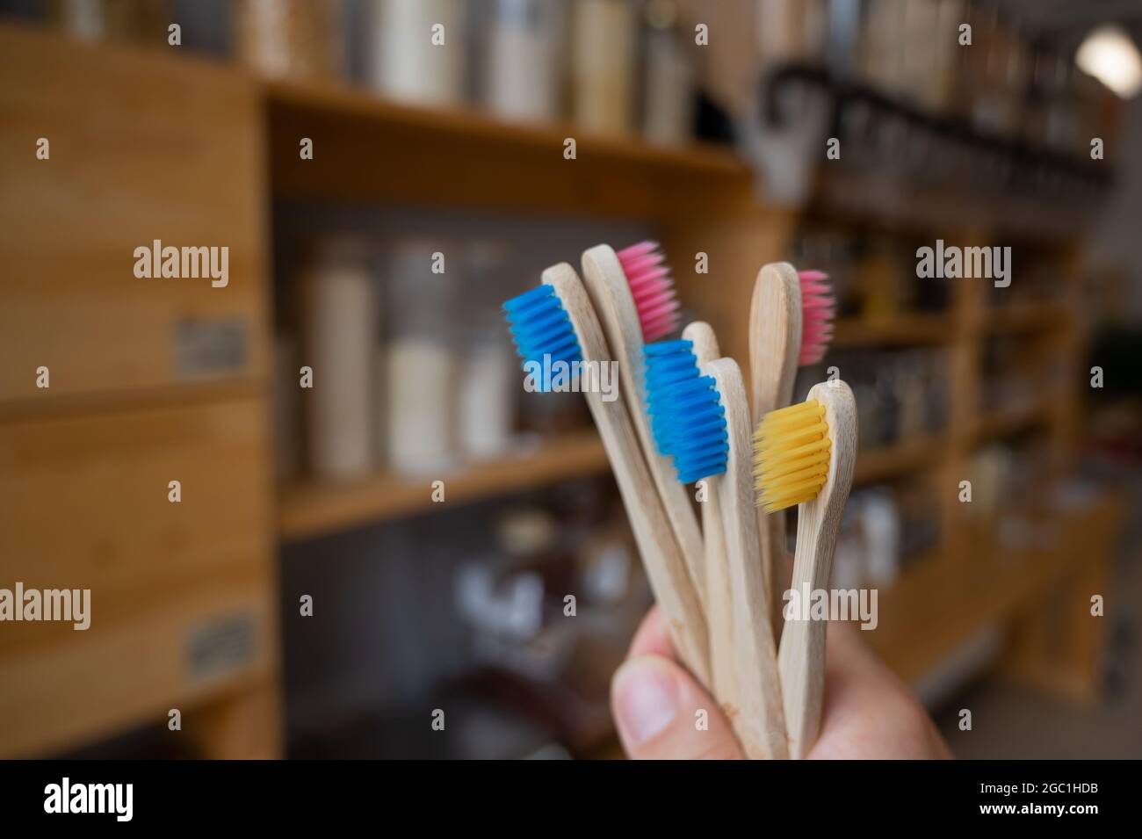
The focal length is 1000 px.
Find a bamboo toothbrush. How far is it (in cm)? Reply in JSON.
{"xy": [724, 460], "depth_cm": 21.9}
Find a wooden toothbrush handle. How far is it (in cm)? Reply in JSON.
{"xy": [636, 488], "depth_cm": 24.0}
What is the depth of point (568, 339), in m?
0.218
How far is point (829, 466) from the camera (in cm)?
20.5
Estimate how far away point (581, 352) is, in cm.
22.2
